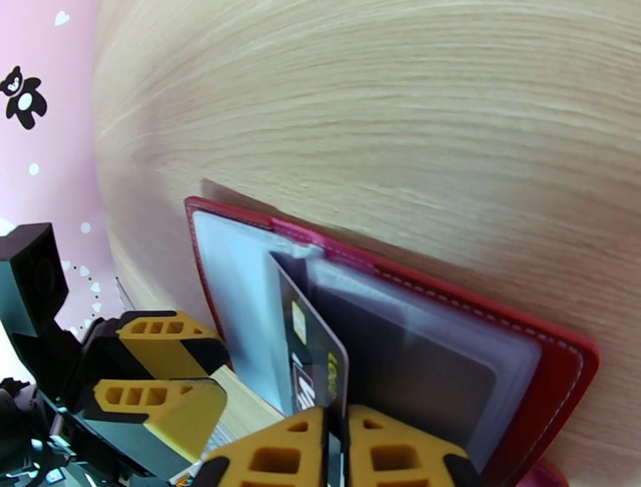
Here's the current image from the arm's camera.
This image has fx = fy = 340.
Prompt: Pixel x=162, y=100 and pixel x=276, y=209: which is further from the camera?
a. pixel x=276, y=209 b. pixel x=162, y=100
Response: b.

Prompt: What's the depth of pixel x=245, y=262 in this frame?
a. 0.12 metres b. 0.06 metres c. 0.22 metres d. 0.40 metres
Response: a.

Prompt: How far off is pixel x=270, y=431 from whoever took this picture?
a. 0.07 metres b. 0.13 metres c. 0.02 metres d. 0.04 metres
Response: a.

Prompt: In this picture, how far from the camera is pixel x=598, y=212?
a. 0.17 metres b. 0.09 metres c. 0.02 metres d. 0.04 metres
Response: d.

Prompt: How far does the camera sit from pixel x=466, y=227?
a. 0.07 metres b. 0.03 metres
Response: a.

